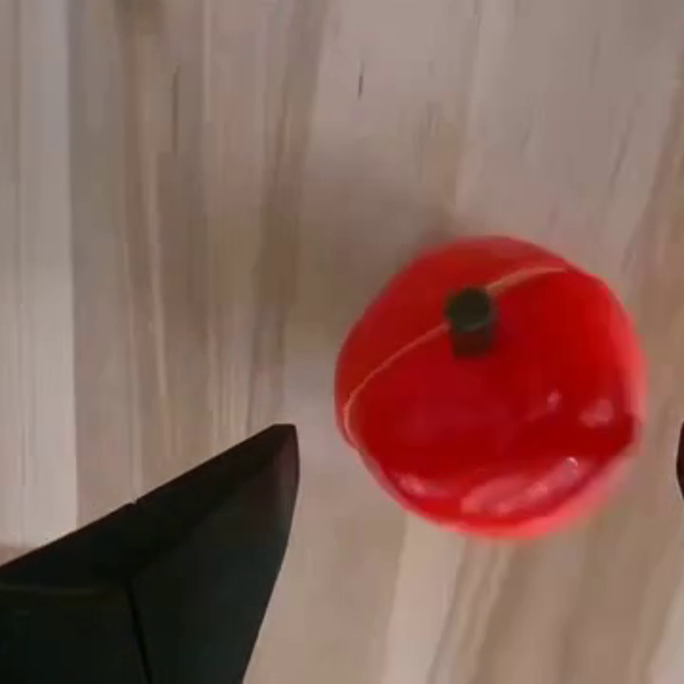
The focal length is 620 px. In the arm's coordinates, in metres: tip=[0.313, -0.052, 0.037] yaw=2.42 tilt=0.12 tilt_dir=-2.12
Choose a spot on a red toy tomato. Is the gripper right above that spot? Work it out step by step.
Red toy tomato: pixel (487, 386)
Going straight down, the gripper lands at: (495, 449)
Offset right in the picture ~ -0.003 m
Offset up in the picture ~ 0.015 m
Picture right, in the arm's axes = (cos(yaw), sin(yaw)) = (cos(2.42), sin(2.42)) = (-0.751, 0.661)
Picture up, in the arm's axes = (-sin(yaw), cos(yaw)) = (-0.661, -0.751)
Move = offset right * picture right + offset up * picture up = -0.003 * (-0.751, 0.661) + 0.015 * (-0.661, -0.751) = (-0.008, -0.013) m
Target = tip + move = (0.313, -0.052) + (-0.008, -0.013) = (0.305, -0.065) m
Distance to move = sqrt((-0.008)**2 + (-0.013)**2) = 0.015 m
Lined up (within 0.02 m)? 0.015 < 0.02, so yes
